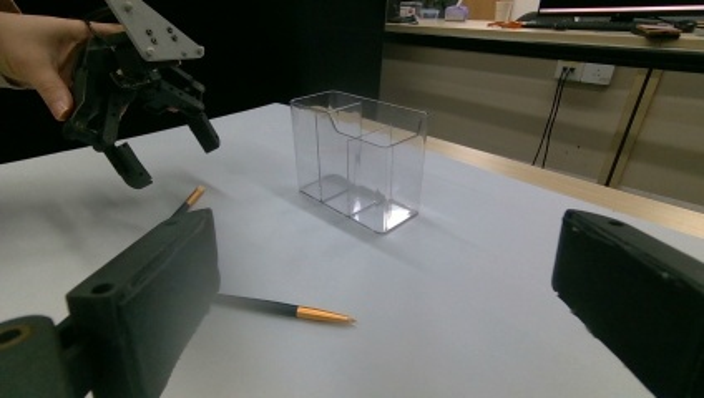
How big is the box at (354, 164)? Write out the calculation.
Physical span ≈ 12.1 cm
Edges: (349, 216), (361, 97)
Span in the image = √((361 - 349)² + (216 - 97)²) = 120 px
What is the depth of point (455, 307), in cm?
24.8
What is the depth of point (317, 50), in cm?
117.4
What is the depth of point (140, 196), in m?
0.39
